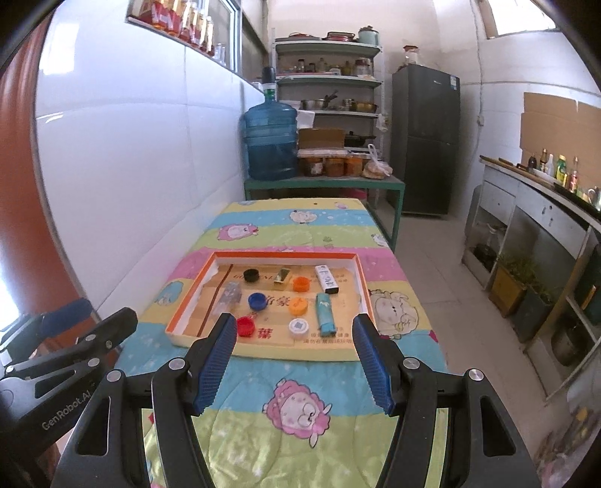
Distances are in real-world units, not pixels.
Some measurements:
Question: How far is the point at [434, 215] located from the point at [348, 250]? A rough figure will do. Reply in plain English.
Answer: approx 81 in

Question: Tell me if the point at [434, 215] is nearer to the camera than 200 in.
Answer: Yes

Question: What distance separates the point at [237, 396] from the camera? A rough figure will do. Reply in plain English.
Answer: I'd estimate 10 in.

Question: Range to the point at [201, 208]? A rough figure will do. Reply in plain English.
Answer: It's 25 in away.

Question: Give me the range from the camera to the point at [198, 151]. A rough figure will do. Reply in plain English.
Answer: About 23 in.

Question: Judging by depth only, is the point at [456, 356] nearer to the viewer than the point at [363, 413]?
Answer: No

Question: Say the depth of the point at [348, 250]. A rough figure will do. Reply in plain English.
Answer: The camera is 21 in from the point at [348, 250].

